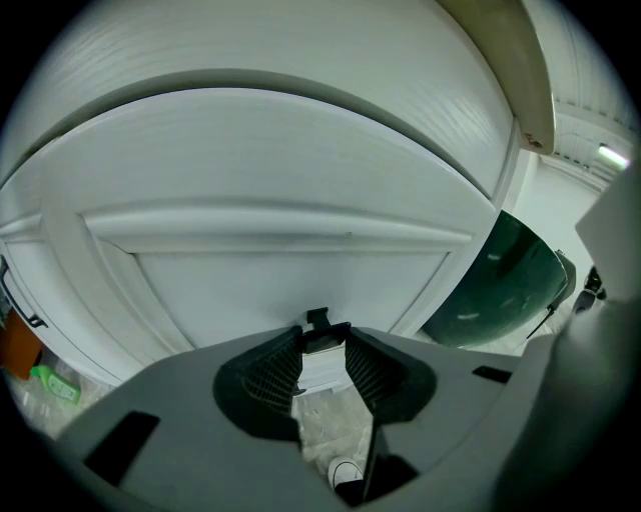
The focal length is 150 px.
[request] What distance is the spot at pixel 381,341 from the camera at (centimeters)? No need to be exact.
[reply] roughly 7 centimeters
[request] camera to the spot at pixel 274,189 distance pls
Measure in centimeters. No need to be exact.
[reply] roughly 7 centimeters
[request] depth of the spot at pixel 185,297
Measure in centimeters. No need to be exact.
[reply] roughly 9 centimeters
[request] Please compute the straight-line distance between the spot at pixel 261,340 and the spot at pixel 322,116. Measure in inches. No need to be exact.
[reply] roughly 4 inches
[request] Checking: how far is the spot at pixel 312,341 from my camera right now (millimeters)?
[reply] roughly 91 millimeters
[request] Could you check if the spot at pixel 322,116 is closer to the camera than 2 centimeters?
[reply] no
